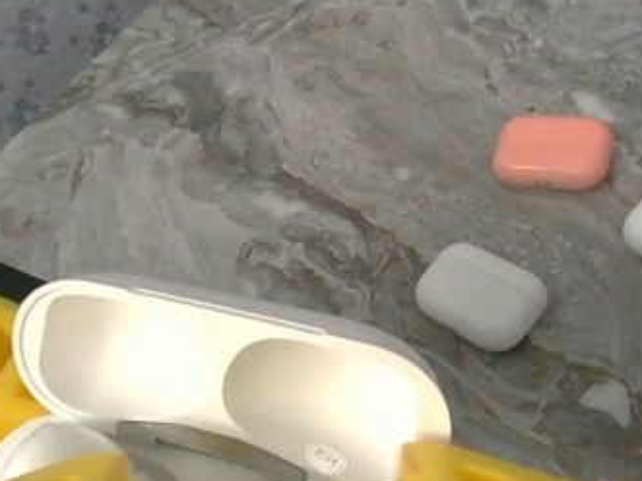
Which of the spot at x=187, y=251 and the spot at x=454, y=480 is the camera farther from? -> the spot at x=187, y=251
Please determine how far apart the spot at x=590, y=274 and the spot at x=132, y=262 are. Roughly is fine. -> 28 centimetres
Between the spot at x=187, y=251 and the spot at x=192, y=396, what's the distance? Roughly is fine. -> 40 centimetres
I'd like the distance from the camera to the spot at x=590, y=274. Roughly is fine. -> 38 centimetres
please estimate depth for the spot at x=94, y=472
Roughly is fine. -> 8 centimetres
